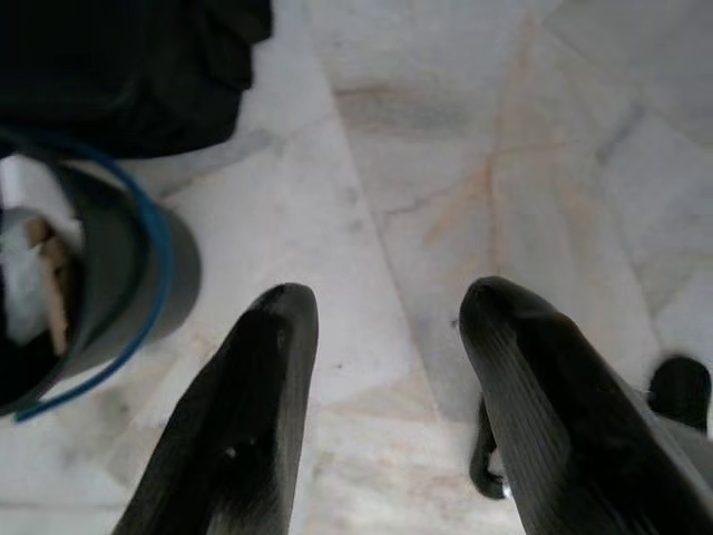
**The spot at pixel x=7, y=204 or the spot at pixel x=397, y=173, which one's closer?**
spot at pixel x=7, y=204

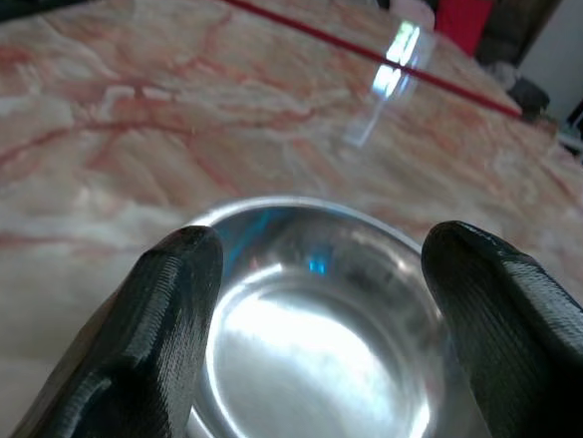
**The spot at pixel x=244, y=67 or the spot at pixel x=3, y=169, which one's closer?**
spot at pixel x=3, y=169

